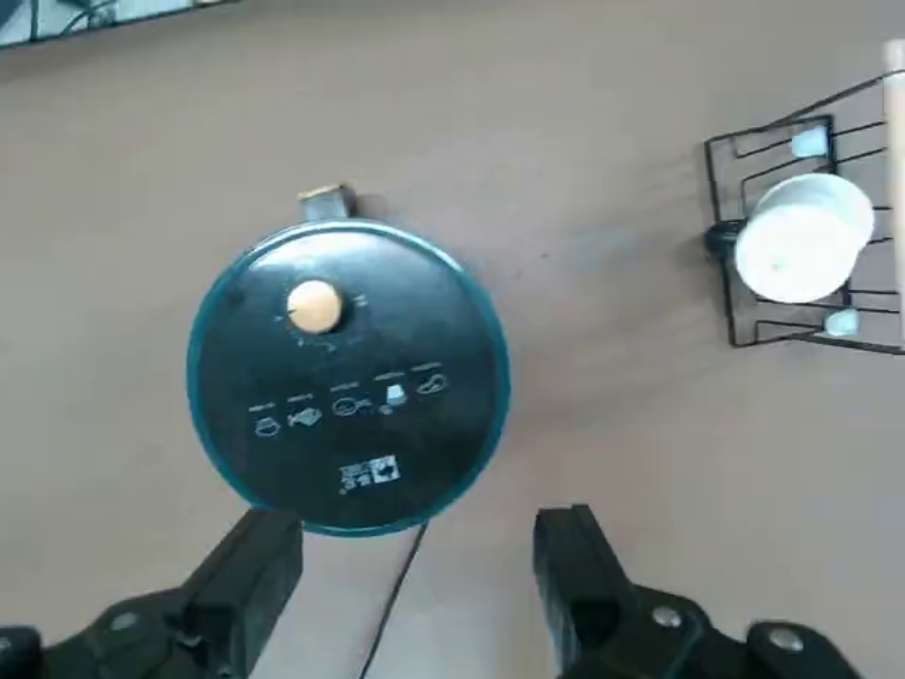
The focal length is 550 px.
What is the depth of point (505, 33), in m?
0.567
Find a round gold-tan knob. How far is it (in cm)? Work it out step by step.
Position in the image: (316, 303)
Opposite edges: (287, 306), (341, 306)
Size in pixels = 341 - 287 = 54 px
True size: about 3.2 cm
Depth = focal length * true size / size in pixels = 550 * 3.2 / 54 = 32.6 cm
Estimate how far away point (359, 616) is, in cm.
65.6
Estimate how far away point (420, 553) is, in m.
0.645
